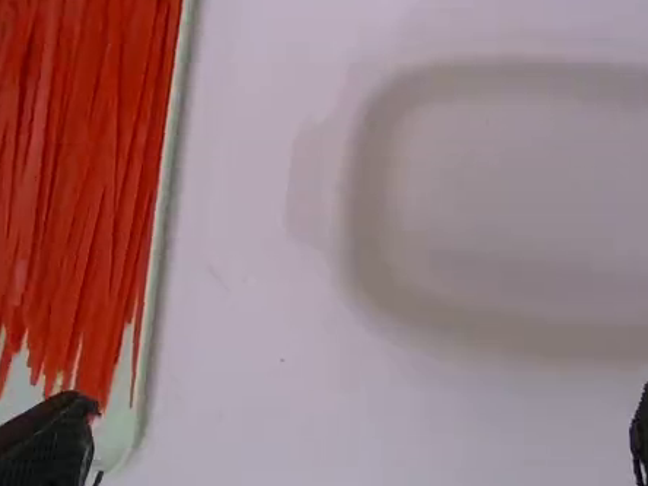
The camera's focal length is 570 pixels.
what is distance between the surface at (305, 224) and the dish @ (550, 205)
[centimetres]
About 12.9 cm, straight-line.

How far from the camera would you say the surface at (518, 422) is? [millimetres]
Roughly 290 mm.

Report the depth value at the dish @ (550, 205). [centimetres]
28.0 cm from the camera.

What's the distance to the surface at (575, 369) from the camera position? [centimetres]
Maybe 28.1 cm.

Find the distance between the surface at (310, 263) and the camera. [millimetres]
The depth is 316 mm.

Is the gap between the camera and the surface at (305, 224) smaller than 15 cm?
Nope.

